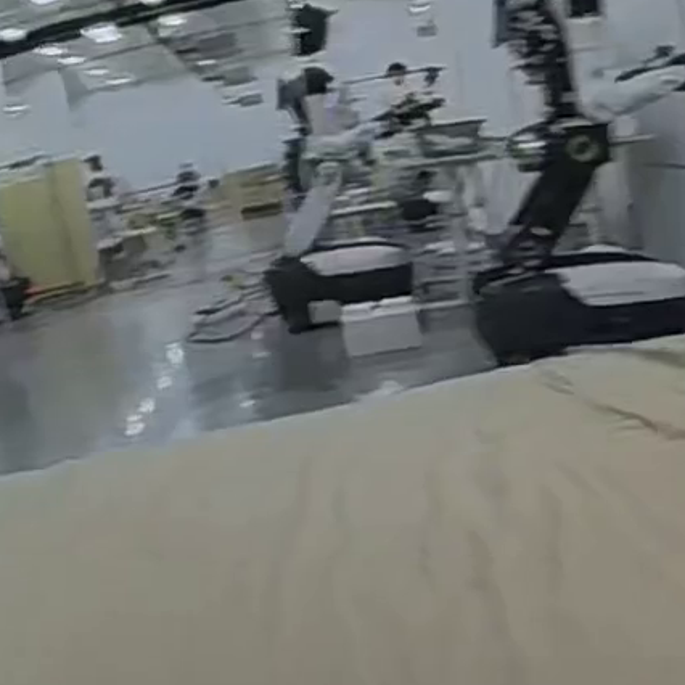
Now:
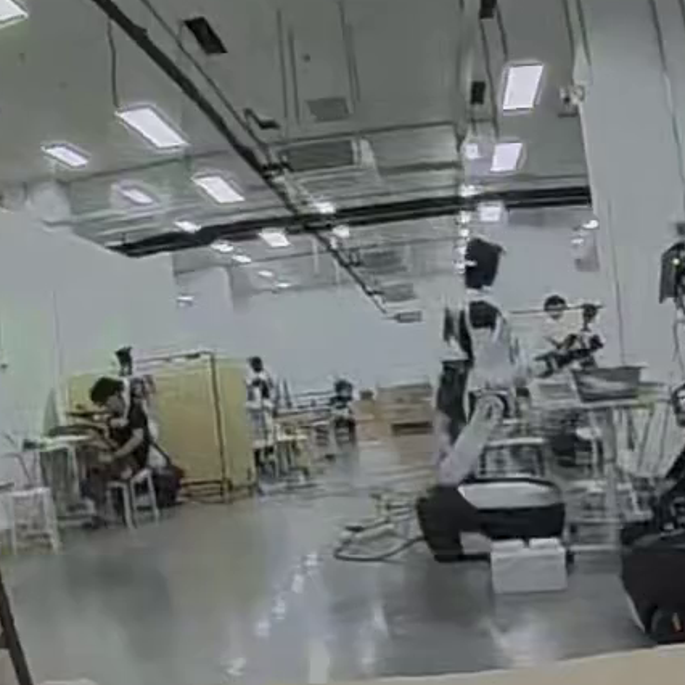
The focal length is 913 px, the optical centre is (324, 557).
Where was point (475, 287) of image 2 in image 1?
[306, 53]
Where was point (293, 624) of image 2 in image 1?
[159, 417]
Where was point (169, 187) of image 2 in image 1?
out of view
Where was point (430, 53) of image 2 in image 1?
out of view
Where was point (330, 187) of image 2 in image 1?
out of view
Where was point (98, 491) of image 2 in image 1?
out of view
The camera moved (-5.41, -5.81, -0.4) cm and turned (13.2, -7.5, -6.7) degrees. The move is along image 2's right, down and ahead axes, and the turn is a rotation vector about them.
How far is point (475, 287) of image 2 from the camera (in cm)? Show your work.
In image 1: (306, 53)
Lens distortion: too large to triangulate
Depth by eye ≈ 427.2 cm
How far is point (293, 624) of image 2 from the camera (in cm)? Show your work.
In image 1: (159, 417)
Lens distortion: small
Corrected for the turn = (159, 417) rotated by (-13.2, 7.5, 6.7) degrees = (286, 618)
Disparity in x = 286 - 293 = -7 px, too small to triangulate
Depth by eye ≈ 370.5 cm
